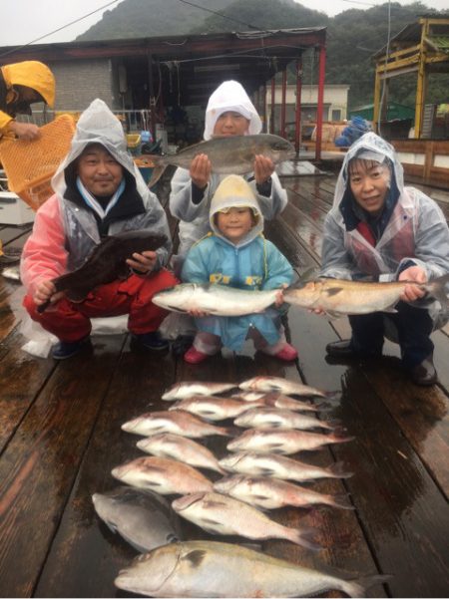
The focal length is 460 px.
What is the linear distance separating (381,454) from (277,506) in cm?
64

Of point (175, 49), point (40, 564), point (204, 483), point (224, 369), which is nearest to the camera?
point (40, 564)

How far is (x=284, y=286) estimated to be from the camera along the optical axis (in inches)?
117

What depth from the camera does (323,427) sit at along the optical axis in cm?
241

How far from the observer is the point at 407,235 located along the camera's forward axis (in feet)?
9.59

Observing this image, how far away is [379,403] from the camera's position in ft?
8.76

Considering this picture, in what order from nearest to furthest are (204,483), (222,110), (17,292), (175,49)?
(204,483) → (222,110) → (17,292) → (175,49)

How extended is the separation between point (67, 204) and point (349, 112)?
193 ft

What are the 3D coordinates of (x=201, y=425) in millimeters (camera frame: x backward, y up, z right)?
(-2410, -653, -122)

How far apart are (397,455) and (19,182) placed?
4931 millimetres

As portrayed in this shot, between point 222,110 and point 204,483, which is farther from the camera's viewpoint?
point 222,110

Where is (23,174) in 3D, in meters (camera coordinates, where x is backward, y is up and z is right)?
(-5.35, 1.44, -2.32)

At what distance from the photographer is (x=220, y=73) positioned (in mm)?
19406

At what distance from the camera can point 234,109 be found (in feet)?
12.5

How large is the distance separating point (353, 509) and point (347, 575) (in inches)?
13.7

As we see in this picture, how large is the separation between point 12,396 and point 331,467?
6.37 feet

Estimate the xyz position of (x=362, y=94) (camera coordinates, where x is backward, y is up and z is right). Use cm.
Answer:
(-6175, 2736, 1840)

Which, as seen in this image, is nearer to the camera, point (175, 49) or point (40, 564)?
point (40, 564)

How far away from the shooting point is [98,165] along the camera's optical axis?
10.2 feet

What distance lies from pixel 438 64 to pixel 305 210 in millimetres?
10778

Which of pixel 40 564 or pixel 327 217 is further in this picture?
pixel 327 217

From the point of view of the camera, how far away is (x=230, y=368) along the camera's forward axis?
124 inches

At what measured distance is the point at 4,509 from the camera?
1.94 meters
